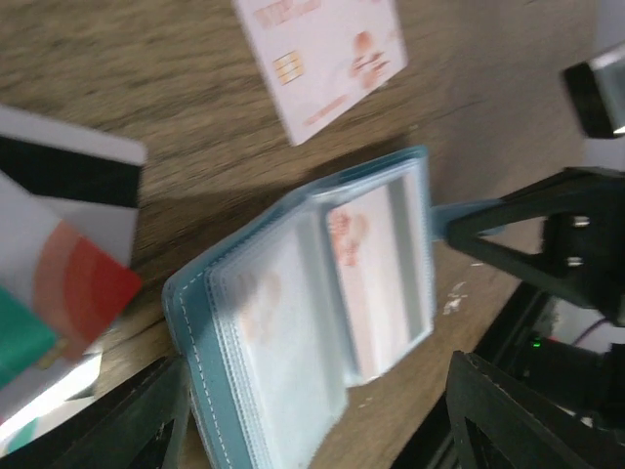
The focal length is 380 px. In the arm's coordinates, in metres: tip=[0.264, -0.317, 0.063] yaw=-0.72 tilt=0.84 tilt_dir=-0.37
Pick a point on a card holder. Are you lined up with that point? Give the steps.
Card holder: pixel (264, 312)
Where the gripper would land if lowered vertically: (237, 337)
Offset right in the image ~ 0.010 m
Offset up in the image ~ 0.006 m
Image right, in the arm's axes = (cos(yaw), sin(yaw)) = (cos(-0.72), sin(-0.72)) = (0.752, -0.659)
Image up, in the arm's axes = (-sin(yaw), cos(yaw)) = (0.659, 0.752)
Move = offset right * image right + offset up * image up = 0.010 * (0.752, -0.659) + 0.006 * (0.659, 0.752) = (0.011, -0.002) m
Target = tip + move = (0.264, -0.317) + (0.011, -0.002) = (0.275, -0.319) m
Distance to move = sqrt(0.011**2 + (-0.002)**2) = 0.011 m
Lined up (within 0.02 m)? 0.011 < 0.02, so yes
